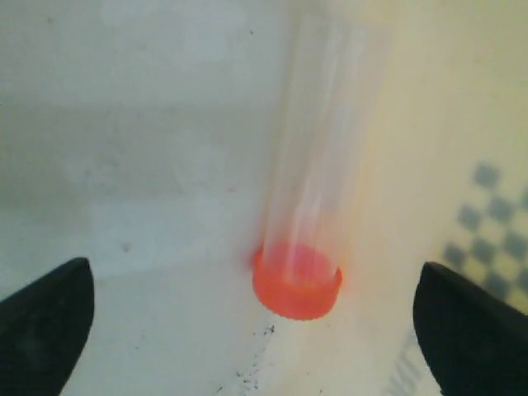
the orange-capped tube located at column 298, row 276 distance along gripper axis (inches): 1.2
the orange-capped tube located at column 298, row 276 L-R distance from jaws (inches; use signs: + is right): 0.6
